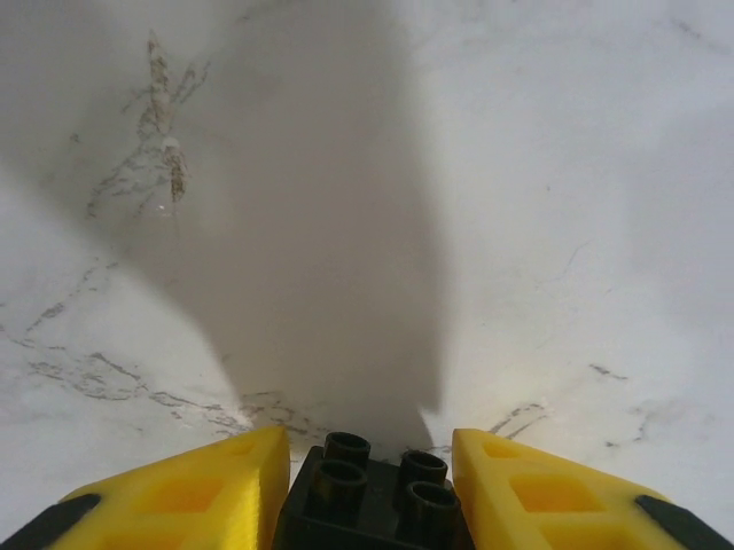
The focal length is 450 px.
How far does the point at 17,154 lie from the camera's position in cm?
10.3

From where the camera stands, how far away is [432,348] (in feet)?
0.32

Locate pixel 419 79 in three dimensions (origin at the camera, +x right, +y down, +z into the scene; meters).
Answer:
(0.011, -0.041, 0.092)

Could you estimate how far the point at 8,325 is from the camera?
0.356 ft

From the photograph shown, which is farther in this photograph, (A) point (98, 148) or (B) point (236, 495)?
(A) point (98, 148)

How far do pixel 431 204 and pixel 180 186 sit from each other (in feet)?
0.18

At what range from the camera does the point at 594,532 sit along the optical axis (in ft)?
0.19

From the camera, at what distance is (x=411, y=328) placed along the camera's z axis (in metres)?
0.10

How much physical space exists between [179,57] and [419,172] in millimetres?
57

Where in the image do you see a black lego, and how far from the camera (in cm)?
[373, 495], 7.9 cm

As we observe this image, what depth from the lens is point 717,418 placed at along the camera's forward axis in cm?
9.2

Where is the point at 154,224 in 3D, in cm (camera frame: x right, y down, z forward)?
(-4.8, -1.2, 10.1)

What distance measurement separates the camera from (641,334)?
0.302 ft

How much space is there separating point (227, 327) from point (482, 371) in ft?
0.19

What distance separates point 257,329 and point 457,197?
52 mm

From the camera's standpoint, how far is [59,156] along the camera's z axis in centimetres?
10.2

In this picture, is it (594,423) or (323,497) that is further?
(594,423)
